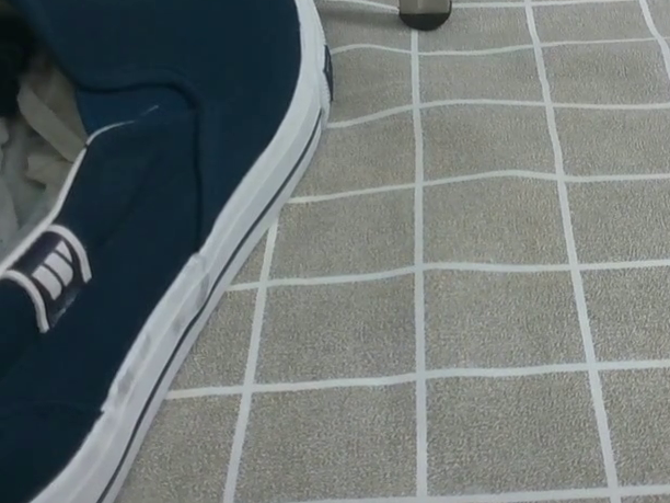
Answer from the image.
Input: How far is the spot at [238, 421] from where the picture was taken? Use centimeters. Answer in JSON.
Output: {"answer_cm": 30.0}
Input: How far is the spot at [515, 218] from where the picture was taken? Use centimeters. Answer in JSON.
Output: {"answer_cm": 34.2}
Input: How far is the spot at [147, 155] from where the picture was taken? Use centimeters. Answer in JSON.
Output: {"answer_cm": 30.1}
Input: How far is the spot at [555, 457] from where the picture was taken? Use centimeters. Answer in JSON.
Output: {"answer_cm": 27.0}
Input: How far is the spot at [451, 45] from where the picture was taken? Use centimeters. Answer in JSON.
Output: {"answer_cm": 42.7}
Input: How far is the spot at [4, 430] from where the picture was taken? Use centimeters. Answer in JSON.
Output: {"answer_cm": 24.6}
